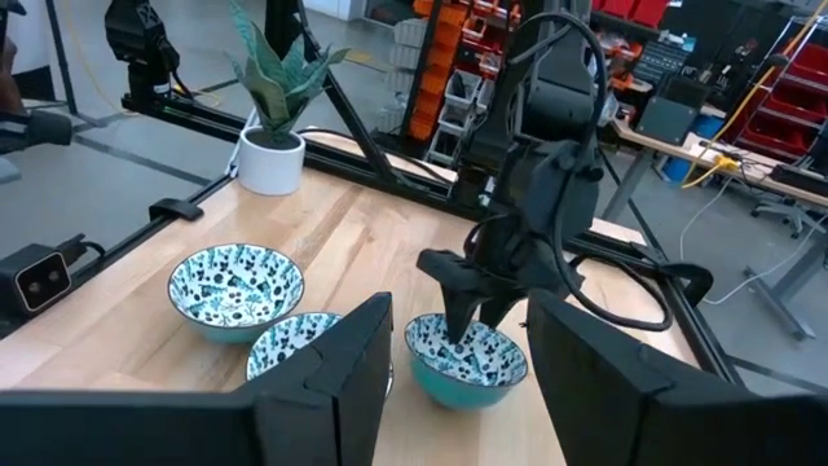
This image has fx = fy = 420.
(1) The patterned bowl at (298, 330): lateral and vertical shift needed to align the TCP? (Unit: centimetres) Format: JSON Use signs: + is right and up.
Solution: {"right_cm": -11.8, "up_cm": -16.0}
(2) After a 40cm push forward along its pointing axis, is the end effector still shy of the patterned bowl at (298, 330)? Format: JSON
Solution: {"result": false}
